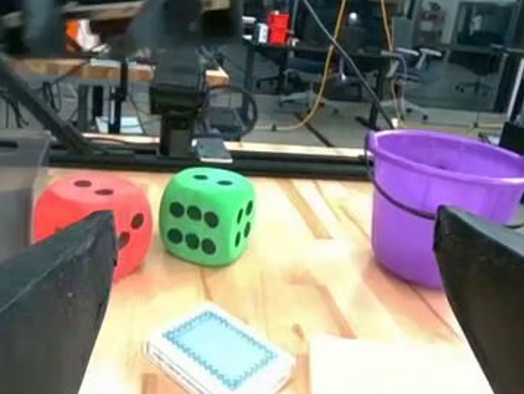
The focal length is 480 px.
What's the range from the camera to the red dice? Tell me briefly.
Around 16.7 in.
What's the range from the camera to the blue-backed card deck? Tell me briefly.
Around 13.4 in.
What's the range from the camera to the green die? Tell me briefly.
Around 18.1 in.
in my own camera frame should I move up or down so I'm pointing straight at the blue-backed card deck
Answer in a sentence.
Move the hand down.
